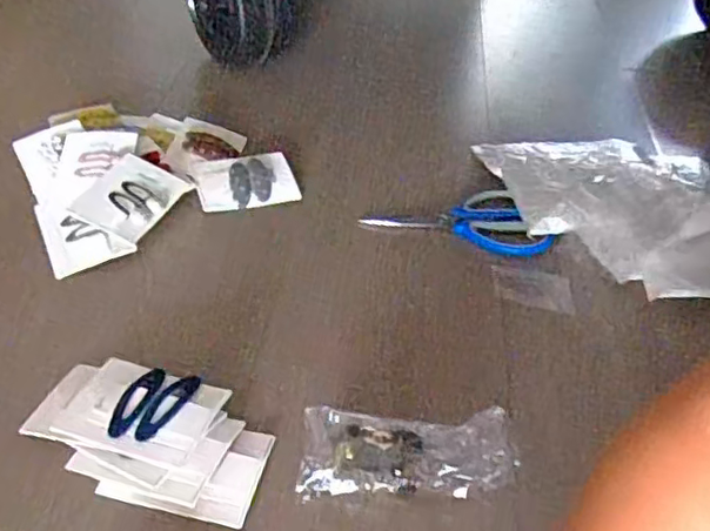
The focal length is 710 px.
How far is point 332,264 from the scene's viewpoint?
682 mm

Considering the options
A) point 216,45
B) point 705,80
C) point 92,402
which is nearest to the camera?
point 92,402

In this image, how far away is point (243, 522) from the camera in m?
0.473

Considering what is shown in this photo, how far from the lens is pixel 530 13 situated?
122.9cm

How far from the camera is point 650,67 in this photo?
1.175 metres

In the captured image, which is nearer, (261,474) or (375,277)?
(261,474)

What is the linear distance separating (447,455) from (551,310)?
0.654 ft

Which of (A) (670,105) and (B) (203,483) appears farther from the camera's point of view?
(A) (670,105)

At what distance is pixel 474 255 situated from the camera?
691 millimetres

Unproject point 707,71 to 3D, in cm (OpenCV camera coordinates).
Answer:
(58.1, -32.1, 117.6)

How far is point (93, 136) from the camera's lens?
77.1cm

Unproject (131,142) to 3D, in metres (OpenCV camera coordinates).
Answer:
(-0.240, -0.132, 0.765)

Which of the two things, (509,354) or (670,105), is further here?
(670,105)

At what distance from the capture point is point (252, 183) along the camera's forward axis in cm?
75.4

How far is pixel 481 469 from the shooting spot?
1.608 feet

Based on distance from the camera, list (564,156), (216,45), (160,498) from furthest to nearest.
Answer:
(216,45)
(564,156)
(160,498)

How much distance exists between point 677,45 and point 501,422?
927 millimetres

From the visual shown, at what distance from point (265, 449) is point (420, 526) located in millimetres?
121

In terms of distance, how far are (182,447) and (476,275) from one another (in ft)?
1.047

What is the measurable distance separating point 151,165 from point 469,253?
1.103 feet

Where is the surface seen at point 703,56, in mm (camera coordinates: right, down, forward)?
(576, -345, 1178)

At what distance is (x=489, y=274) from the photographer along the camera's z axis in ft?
2.201

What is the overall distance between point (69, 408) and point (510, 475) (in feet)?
1.032
